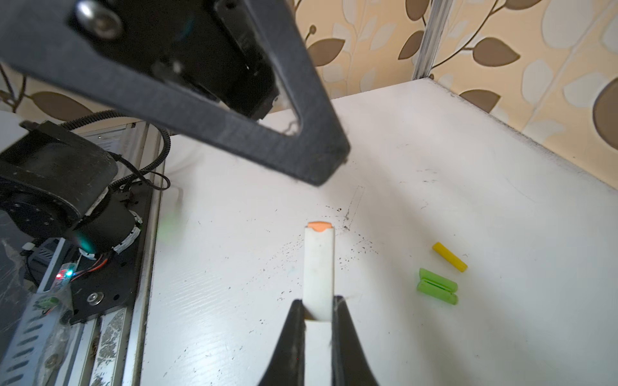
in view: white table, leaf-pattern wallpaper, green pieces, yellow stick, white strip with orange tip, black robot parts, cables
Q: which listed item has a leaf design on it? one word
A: Wallpaper
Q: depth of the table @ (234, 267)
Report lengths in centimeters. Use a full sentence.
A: The photo places the table @ (234, 267) at a depth of 28.5 cm.
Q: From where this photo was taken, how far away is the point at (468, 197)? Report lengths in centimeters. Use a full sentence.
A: The range from the camera to the point at (468, 197) is 35.3 cm.
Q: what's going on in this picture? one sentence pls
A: A dark gripper holds a white strip with an orange tip over a white table, with small green and yellow pieces lying nearby and robot hardware at the left.
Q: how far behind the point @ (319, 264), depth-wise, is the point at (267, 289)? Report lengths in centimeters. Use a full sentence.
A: The camera's distance to the point at (267, 289) is greater than its distance to the point @ (319, 264) by 17.5 cm.
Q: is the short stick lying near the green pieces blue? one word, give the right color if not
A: Yellow
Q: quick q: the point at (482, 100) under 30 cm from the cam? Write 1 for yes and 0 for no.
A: 0
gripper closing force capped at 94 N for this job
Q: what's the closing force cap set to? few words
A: 94 N
